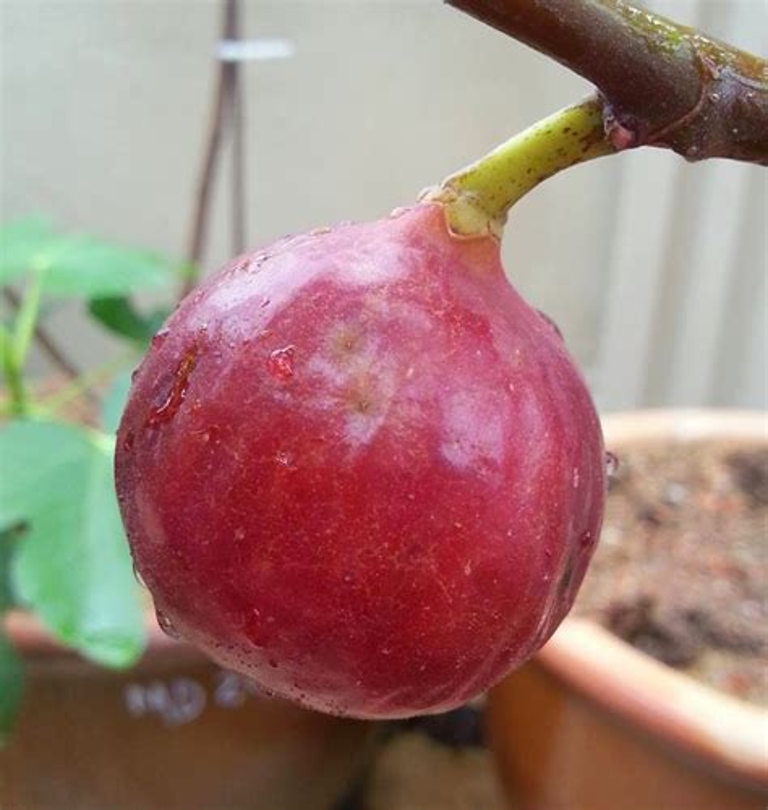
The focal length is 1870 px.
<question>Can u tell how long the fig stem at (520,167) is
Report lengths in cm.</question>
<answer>about 2.0 cm</answer>
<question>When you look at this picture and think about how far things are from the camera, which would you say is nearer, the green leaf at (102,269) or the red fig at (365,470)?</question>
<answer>the red fig</answer>
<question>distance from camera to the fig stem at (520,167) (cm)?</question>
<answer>about 19.6 cm</answer>
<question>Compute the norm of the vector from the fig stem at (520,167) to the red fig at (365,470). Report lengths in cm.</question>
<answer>about 4.1 cm</answer>
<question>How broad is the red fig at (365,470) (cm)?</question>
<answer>about 4.7 cm</answer>
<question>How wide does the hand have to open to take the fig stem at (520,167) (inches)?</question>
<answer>about 0.2 in</answer>
